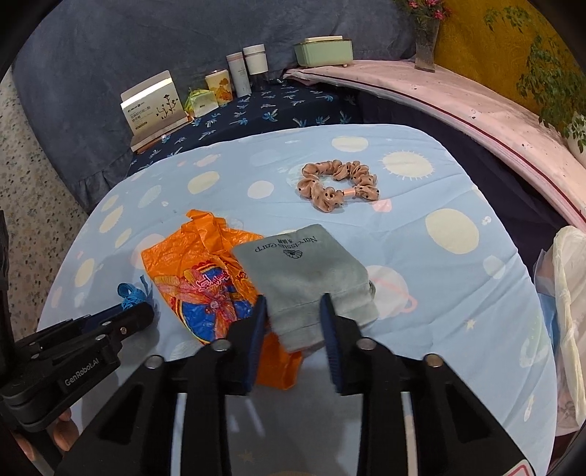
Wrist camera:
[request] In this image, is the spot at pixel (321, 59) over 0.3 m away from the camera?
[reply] Yes.
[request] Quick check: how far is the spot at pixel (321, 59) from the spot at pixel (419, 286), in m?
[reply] About 0.805 m apart.
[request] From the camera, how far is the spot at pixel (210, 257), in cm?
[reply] The spot at pixel (210, 257) sits about 16.3 cm away.
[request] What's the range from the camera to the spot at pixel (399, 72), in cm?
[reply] 51.9 cm.
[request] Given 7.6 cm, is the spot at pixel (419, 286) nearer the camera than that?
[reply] No.
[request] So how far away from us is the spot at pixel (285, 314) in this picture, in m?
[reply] About 0.117 m.
